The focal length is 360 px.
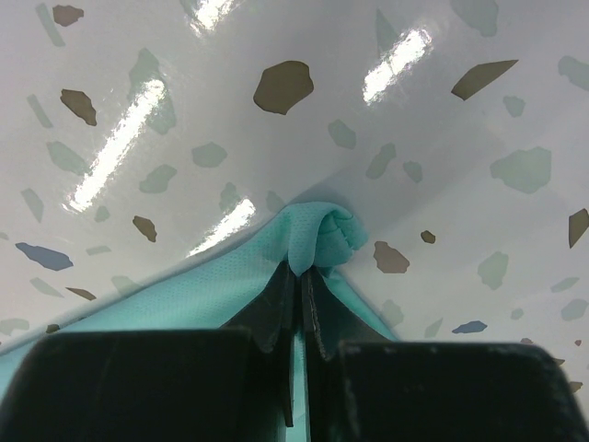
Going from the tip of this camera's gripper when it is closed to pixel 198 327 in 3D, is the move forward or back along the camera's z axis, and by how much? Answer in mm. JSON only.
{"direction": "forward", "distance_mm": 22}

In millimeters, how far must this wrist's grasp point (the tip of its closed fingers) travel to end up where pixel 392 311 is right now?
52

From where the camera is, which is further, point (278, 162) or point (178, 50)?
point (278, 162)

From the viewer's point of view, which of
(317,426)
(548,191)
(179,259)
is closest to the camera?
(317,426)

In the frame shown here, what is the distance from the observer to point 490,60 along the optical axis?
4.12 inches

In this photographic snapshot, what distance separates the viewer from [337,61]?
0.106 m

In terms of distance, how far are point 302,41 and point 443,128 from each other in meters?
0.052

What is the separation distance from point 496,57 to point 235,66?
7.7 cm

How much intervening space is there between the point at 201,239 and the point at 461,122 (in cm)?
10.4

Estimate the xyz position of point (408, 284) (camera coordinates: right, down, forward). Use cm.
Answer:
(4.6, 2.5, 15.8)

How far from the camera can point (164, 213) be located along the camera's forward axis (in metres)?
0.137

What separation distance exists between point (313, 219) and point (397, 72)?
2.17 inches

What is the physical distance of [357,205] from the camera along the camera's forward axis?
0.134m

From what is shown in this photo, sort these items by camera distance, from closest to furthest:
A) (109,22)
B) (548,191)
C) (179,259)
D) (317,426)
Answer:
(317,426)
(109,22)
(548,191)
(179,259)

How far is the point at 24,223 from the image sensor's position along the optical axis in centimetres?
14.1

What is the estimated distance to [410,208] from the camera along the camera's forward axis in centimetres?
13.5

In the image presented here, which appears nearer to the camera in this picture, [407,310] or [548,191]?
[548,191]

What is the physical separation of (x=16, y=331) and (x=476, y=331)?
230 mm

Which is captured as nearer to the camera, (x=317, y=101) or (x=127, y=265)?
(x=317, y=101)

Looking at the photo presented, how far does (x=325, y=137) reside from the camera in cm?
11.9

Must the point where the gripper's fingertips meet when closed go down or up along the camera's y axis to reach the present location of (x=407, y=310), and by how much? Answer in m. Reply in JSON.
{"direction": "down", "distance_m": 0.021}

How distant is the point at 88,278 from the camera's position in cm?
15.8

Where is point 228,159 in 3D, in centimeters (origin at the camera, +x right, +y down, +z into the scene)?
(-2.5, -2.3, 12.4)

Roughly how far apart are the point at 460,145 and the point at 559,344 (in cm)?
13.2

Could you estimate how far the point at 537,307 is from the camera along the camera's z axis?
0.165 metres

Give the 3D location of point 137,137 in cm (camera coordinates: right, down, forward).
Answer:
(-5.5, -3.0, 12.0)

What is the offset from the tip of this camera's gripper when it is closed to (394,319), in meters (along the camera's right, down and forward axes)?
(0.045, 0.026, 0.022)
